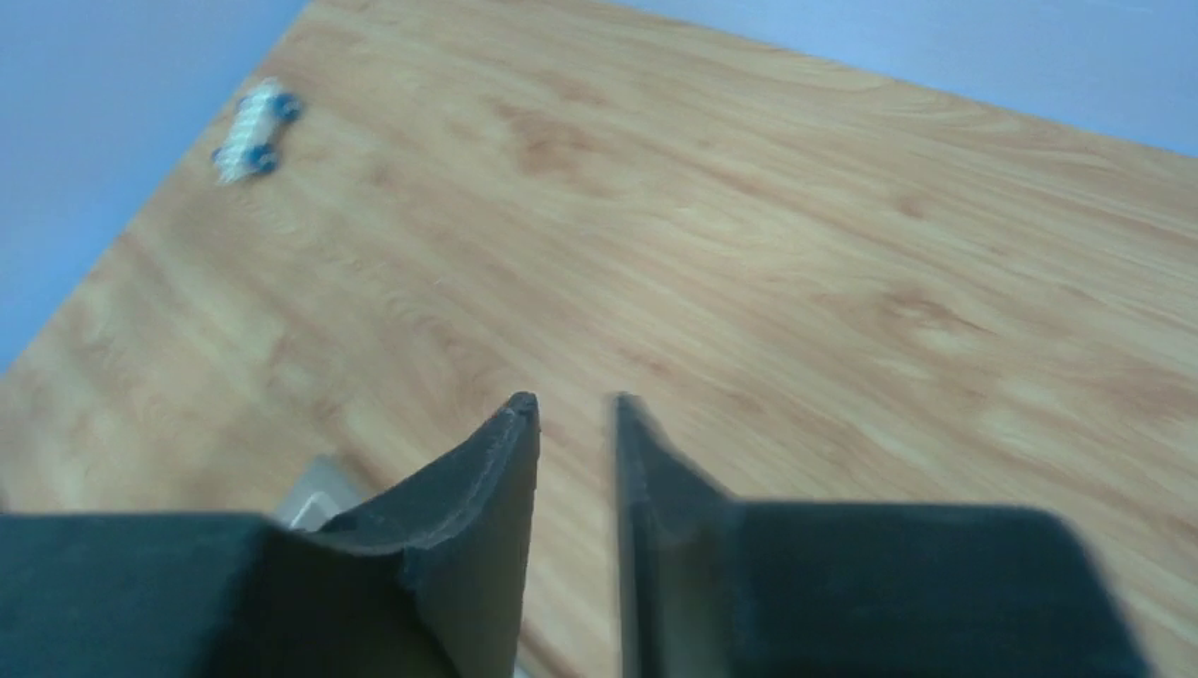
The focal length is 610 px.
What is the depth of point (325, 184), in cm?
58.5
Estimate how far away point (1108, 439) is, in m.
0.306
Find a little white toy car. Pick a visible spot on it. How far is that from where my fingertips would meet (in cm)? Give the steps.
Where the fingertips would meet: pixel (568, 408), depth: about 14.9 cm
Little white toy car: pixel (267, 106), depth: about 61.9 cm
Forward = object depth - fingertip depth = 61.9 - 14.9 = 47.0 cm
Right of the fingertips: about -32.9 cm
Down from the fingertips: about -25.4 cm
Distance = sqrt(forward^2 + right^2 + down^2) = sqrt(47.0^2 + (-32.9)^2 + (-25.4)^2) = 62.7 cm
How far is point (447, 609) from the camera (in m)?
0.073
